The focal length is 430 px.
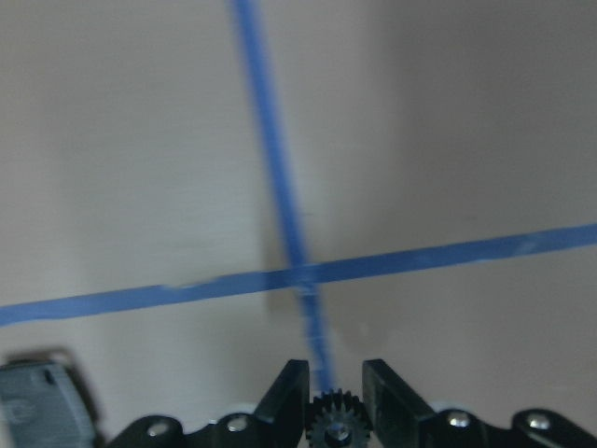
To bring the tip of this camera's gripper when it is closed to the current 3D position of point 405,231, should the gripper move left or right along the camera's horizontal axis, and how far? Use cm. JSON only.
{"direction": "right", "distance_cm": 3.5}

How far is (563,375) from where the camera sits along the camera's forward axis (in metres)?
0.209

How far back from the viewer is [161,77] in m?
0.189

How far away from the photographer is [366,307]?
8.08 inches

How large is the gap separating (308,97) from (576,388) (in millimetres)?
191

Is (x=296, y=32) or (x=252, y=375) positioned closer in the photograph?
(x=296, y=32)

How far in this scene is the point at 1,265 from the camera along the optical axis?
207 millimetres

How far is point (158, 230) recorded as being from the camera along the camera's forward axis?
0.202m

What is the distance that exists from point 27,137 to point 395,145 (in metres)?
0.166

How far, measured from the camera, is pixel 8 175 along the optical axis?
0.199m

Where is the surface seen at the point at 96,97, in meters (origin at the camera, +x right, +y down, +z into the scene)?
(-0.091, -0.056, 0.191)

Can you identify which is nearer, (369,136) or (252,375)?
(369,136)

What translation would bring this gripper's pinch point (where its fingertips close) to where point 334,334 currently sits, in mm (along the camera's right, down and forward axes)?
(3, -5, 48)

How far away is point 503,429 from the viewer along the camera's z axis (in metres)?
0.105

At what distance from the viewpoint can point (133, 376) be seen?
0.216m

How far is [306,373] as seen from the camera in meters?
0.150

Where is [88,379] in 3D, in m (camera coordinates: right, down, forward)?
(-0.108, 0.079, 0.217)

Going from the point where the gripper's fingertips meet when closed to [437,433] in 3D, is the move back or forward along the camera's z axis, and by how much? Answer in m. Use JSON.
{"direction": "back", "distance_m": 0.055}

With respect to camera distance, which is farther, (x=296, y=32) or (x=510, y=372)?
(x=510, y=372)

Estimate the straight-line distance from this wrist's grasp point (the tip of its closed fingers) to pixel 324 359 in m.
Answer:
0.051

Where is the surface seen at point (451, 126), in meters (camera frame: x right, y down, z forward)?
(0.065, -0.042, 0.189)

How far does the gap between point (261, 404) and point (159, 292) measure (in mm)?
103

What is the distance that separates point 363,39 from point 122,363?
190 millimetres

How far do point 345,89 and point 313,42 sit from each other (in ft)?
0.078

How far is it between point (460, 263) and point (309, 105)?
0.100 metres
